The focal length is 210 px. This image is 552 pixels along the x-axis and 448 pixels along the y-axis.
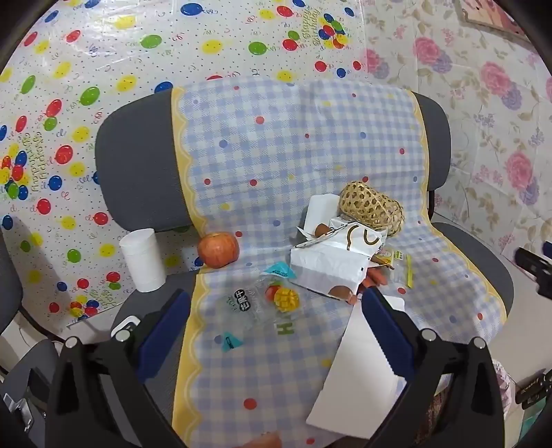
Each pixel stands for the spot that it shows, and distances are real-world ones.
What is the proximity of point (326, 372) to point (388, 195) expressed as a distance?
41.7 cm

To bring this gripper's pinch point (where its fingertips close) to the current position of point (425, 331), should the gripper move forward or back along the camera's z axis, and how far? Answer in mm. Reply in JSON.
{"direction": "back", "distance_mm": 68}

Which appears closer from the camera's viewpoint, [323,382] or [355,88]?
[323,382]

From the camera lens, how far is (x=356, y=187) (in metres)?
0.373

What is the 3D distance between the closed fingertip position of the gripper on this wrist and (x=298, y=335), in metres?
0.169

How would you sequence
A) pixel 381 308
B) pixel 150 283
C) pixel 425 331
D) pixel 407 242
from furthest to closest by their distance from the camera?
pixel 407 242
pixel 150 283
pixel 381 308
pixel 425 331

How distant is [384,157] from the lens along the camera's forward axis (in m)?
0.413

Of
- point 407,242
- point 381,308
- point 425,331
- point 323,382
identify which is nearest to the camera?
point 425,331

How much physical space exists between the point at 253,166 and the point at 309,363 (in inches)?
12.75

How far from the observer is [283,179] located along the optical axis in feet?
1.262

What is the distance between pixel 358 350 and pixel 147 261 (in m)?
0.362

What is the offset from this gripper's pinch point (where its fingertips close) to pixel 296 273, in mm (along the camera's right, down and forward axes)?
(33, 29, 196)

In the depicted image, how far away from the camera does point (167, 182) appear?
0.344m

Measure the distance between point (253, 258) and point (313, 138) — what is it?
0.880ft

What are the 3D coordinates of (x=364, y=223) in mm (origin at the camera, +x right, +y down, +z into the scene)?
(178, -19, 395)

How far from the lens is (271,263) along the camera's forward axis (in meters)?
0.397

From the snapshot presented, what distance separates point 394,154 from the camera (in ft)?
1.357

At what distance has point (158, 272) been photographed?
353mm

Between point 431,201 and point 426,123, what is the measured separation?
0.228m

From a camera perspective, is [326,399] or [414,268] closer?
[326,399]

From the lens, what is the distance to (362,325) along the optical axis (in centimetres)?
25.1

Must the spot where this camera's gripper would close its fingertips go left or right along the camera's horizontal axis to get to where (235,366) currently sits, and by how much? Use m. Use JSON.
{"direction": "left", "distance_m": 0.050}

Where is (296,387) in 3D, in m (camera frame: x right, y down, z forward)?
(0.025, 0.181, 0.199)

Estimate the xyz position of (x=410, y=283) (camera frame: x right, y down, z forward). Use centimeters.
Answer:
(23.5, 8.9, 30.6)

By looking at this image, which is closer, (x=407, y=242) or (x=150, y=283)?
(x=150, y=283)

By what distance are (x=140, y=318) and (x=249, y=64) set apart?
0.611 meters

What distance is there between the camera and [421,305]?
0.265 metres
